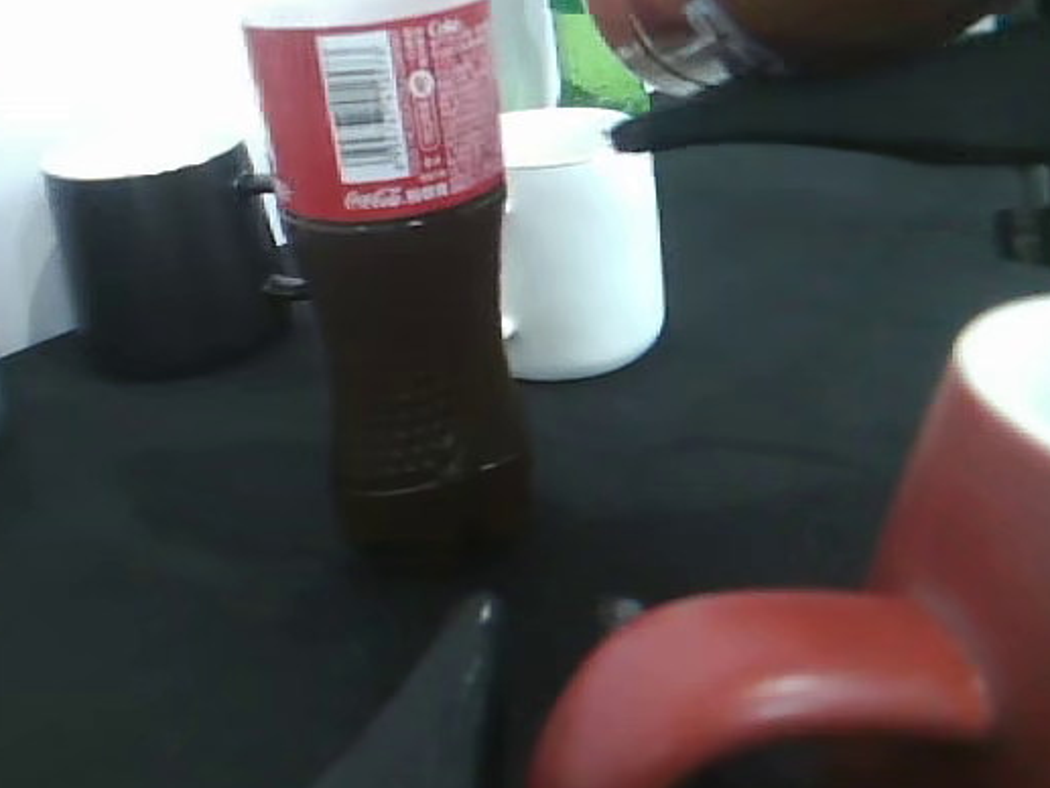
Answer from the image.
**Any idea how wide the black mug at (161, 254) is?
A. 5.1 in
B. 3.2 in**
B

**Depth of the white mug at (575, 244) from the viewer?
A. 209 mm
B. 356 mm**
B

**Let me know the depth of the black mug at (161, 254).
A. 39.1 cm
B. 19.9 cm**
A

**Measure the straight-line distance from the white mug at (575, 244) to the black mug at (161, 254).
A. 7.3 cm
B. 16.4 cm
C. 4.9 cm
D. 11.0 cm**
B

